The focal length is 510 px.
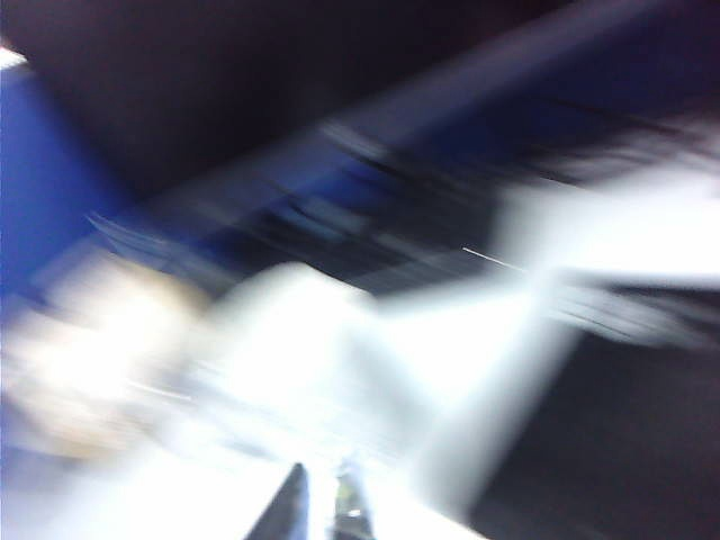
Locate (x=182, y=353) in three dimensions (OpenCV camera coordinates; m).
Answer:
(-0.210, 0.098, 0.586)

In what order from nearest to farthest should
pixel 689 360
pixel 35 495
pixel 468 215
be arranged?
1. pixel 689 360
2. pixel 468 215
3. pixel 35 495

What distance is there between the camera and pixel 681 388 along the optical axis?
0.280m

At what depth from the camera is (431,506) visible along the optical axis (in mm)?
303

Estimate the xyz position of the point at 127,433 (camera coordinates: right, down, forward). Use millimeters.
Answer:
(-254, 176, 547)

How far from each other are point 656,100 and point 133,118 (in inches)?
21.26

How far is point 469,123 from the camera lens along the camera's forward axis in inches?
22.22

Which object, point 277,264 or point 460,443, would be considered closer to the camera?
point 460,443

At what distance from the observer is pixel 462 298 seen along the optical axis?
0.464 metres

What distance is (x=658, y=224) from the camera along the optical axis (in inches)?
16.23

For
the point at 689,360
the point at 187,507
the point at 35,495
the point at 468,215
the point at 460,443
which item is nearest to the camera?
the point at 689,360

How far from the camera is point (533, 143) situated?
56.6 centimetres

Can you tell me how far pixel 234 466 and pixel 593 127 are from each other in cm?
48.3

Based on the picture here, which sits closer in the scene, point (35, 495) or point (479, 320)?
point (479, 320)

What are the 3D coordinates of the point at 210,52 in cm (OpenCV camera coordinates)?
(-15.0, -20.8, 49.5)

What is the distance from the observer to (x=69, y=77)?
0.554 metres

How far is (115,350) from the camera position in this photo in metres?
0.562

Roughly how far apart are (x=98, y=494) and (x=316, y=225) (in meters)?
0.403

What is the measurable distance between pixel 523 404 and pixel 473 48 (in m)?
0.290

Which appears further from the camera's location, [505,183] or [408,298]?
[505,183]

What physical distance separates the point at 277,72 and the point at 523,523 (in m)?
0.422

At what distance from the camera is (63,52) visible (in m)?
0.539

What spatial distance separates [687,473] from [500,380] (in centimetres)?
13.2
